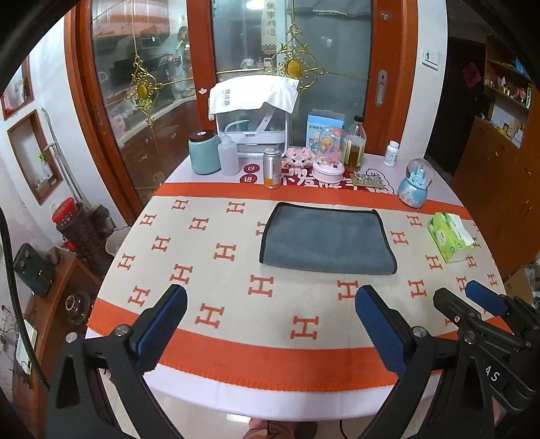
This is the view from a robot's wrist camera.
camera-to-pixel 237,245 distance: 0.467 m
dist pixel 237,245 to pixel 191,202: 0.221 m
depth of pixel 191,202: 0.578 m
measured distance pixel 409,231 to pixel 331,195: 0.253 m
